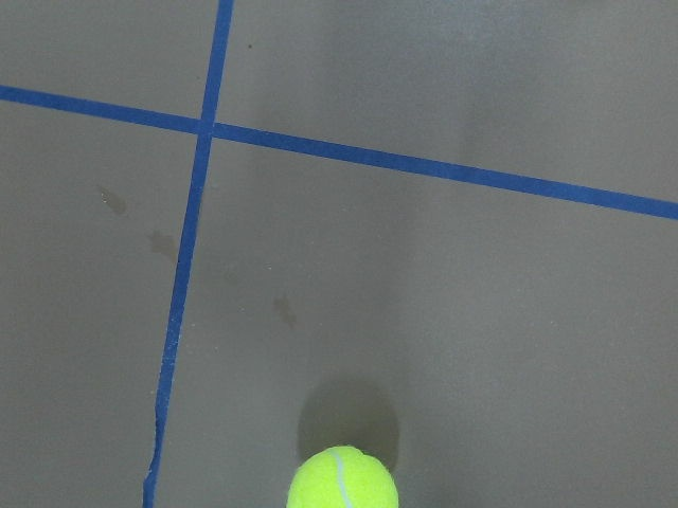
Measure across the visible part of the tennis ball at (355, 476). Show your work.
Physical size ≈ 6.2 cm
Edge pixels: (293, 476), (392, 476)
Apparent size = 392 − 293 = 99 px
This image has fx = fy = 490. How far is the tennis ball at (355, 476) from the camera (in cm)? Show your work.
Depth = focal length × physical size / apparent size = 490 × 6.2 / 99 = 30.7 cm
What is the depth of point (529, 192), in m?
0.313
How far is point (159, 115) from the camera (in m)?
0.333
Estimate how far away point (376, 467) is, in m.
0.304
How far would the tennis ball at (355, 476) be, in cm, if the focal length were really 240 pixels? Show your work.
Depth = focal length × physical size / apparent size = 240 × 6.2 / 99 = 15.0 cm
